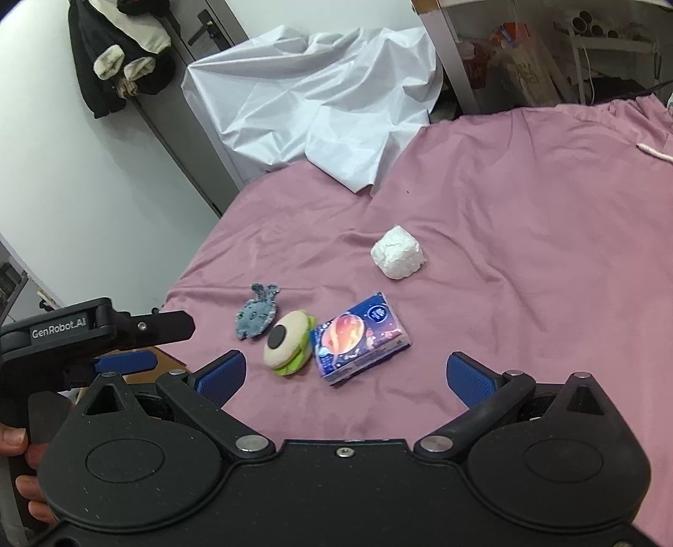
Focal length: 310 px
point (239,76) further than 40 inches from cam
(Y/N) N.
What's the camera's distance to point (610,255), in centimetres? 19.0 centimetres.
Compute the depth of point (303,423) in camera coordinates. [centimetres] 23.2 centimetres.
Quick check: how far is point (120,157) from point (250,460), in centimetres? 160.3 centimetres.
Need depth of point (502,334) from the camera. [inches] 7.7 inches.
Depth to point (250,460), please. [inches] 2.0 inches.
